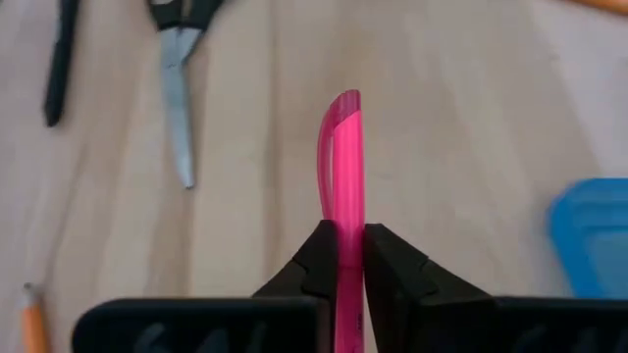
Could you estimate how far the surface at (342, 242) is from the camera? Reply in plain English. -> Looking through the camera, the surface at (342, 242) is about 0.09 m away.
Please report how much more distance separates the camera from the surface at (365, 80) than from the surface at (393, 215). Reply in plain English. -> The range offset of the surface at (365, 80) beyond the surface at (393, 215) is 0.03 m.
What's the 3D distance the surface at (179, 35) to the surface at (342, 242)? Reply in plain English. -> The real-world distance between the surface at (179, 35) and the surface at (342, 242) is approximately 0.20 m.
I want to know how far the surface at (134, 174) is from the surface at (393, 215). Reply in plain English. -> The actual distance between the surface at (134, 174) and the surface at (393, 215) is close to 0.15 m.
